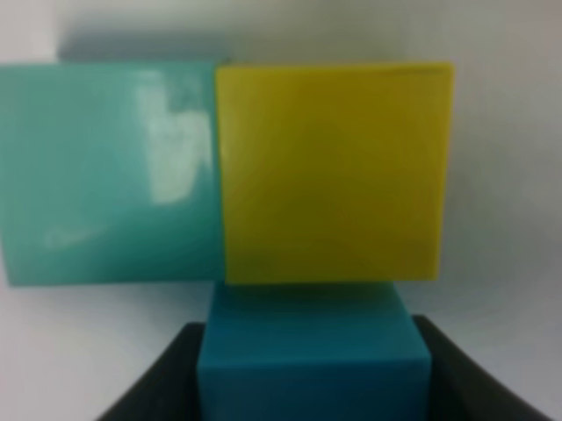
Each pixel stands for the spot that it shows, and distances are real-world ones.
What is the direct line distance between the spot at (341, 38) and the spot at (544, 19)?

around 4.9 centimetres

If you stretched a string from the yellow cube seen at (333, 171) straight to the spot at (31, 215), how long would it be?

around 5.9 centimetres

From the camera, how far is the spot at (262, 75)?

around 9.8 centimetres

